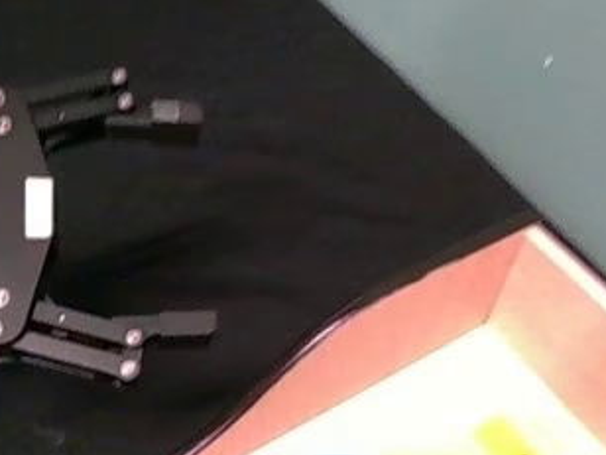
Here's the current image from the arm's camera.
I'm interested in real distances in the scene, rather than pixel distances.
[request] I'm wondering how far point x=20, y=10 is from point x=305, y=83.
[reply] 22 cm
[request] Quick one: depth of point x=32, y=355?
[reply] 24 cm
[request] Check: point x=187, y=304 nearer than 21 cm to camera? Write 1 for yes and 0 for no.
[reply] 0
